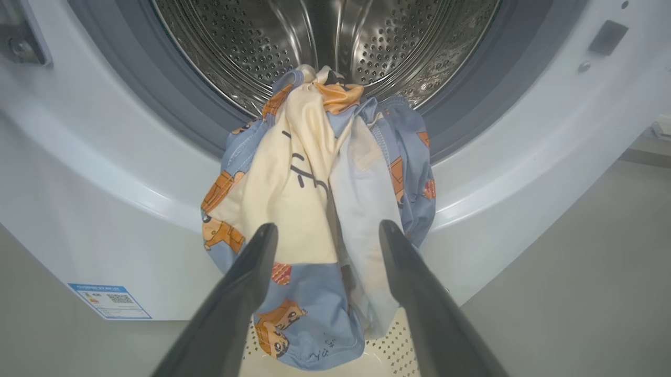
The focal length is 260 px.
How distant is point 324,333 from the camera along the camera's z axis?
0.20 metres

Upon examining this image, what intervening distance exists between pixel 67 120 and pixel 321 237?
0.20 m

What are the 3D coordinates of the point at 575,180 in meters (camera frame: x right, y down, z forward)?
(0.235, -0.001, 0.241)

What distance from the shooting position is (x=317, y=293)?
0.19 meters

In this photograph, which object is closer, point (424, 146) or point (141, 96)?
point (141, 96)

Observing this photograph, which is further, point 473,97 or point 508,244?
point 508,244

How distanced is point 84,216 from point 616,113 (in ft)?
1.50

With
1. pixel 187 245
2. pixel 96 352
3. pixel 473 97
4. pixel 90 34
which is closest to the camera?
pixel 90 34

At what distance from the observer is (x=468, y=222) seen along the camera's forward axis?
0.27 m

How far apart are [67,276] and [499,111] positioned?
0.48m

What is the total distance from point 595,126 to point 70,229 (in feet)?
1.55

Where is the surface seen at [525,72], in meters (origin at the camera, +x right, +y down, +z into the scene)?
(0.138, -0.079, 0.180)

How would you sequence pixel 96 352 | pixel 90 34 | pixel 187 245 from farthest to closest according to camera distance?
pixel 96 352 → pixel 187 245 → pixel 90 34

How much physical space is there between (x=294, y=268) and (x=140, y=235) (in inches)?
6.73

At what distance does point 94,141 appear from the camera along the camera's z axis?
0.601 feet

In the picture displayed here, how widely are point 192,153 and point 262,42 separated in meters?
0.28

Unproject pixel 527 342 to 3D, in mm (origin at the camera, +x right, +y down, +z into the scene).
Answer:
(335, 282, 427)

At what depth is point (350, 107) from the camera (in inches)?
8.10

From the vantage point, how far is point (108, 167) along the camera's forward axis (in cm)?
19.6

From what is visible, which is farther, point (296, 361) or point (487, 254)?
point (487, 254)

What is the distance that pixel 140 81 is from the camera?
0.526 ft

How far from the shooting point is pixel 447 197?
262 millimetres

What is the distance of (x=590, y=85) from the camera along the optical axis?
0.622 feet
